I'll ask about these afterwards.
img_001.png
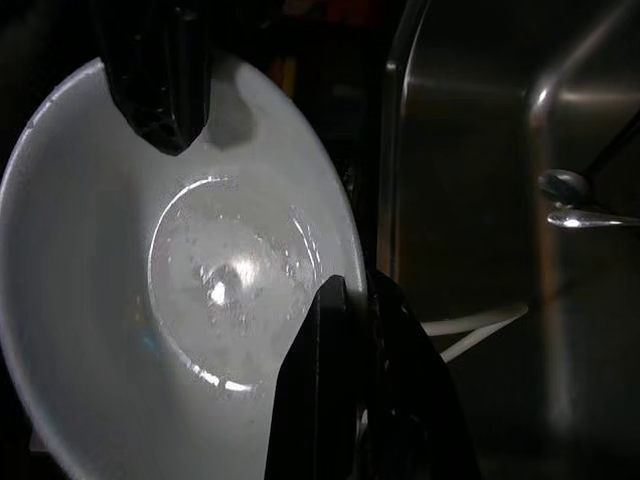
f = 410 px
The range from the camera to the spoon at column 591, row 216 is 15.0 inches.
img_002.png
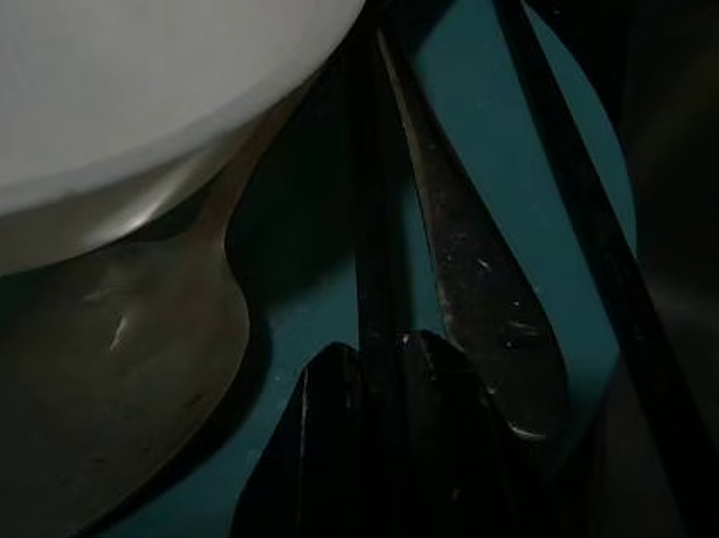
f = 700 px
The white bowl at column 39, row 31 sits 6.2 inches from the camera.
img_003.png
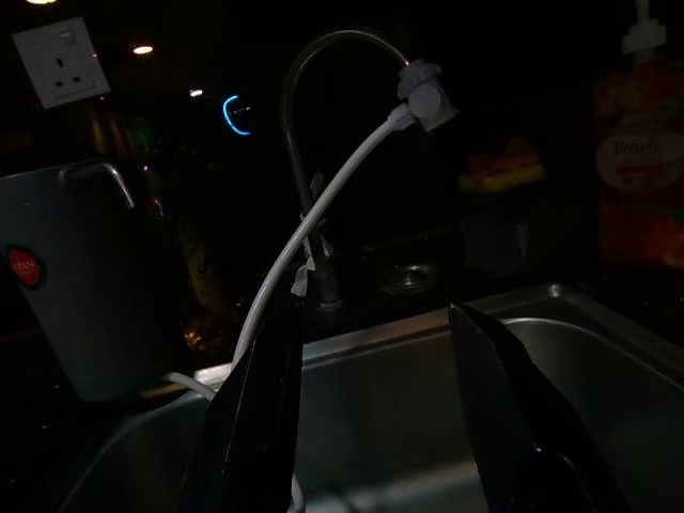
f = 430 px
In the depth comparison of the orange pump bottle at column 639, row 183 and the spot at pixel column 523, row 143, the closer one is the orange pump bottle at column 639, row 183.
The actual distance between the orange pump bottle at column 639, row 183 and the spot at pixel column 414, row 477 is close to 14.7 inches.
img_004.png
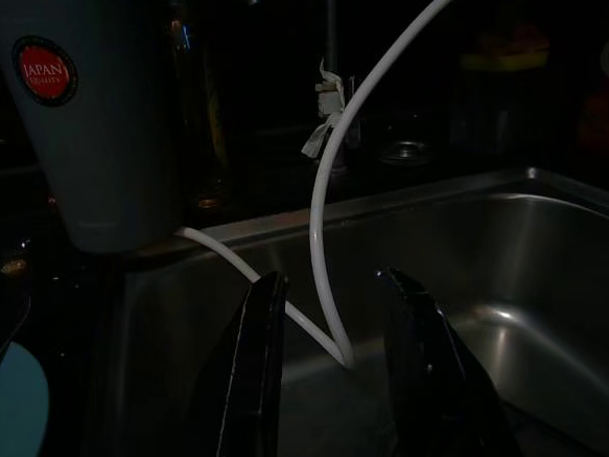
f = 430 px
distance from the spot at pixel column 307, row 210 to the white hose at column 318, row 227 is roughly 4.6 inches
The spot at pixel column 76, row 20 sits 10.8 inches from the camera.
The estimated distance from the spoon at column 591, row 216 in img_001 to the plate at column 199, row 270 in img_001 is 14.8 inches.
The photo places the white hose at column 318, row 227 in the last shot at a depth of 12.8 inches.
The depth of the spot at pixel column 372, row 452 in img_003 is 18.5 inches.
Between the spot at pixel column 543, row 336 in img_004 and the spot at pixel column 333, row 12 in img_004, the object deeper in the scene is the spot at pixel column 543, row 336 in img_004.
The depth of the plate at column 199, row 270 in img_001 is 6.0 inches.
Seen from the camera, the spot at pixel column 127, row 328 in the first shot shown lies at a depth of 6.6 inches.
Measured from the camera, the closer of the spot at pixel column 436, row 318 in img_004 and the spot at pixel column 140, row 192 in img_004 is the spot at pixel column 436, row 318 in img_004.
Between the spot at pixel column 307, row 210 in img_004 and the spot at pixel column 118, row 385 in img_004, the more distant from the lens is the spot at pixel column 307, row 210 in img_004.
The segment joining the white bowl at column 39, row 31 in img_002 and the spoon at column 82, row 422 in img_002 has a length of 4.0 inches.
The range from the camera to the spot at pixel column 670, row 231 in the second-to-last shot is 15.6 inches.
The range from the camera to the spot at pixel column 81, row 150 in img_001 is 5.5 inches.
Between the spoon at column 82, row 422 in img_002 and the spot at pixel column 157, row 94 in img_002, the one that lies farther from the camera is the spot at pixel column 157, row 94 in img_002.
